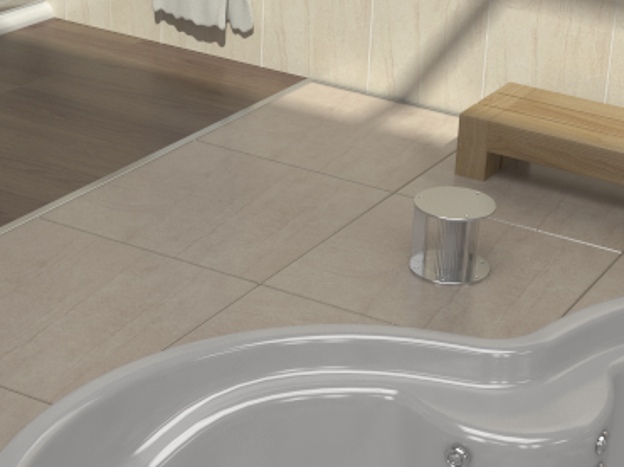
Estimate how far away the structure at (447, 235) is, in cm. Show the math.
Endpoints: (452, 185), (452, 284)
True size ≈ 18.0 cm
Apparent size = 284 - 185 = 99 px
Focal length ≈ 1490 px
Distance = focal length * true size / apparent size = 1490 * 18.0 / 99 = 270.9 cm
